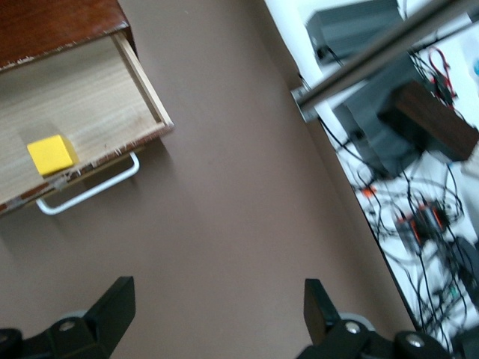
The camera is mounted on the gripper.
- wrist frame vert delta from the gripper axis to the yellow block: 6.6 cm up
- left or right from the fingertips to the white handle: left
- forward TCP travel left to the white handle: 29.0 cm
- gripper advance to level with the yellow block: 27.9 cm
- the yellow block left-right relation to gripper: left
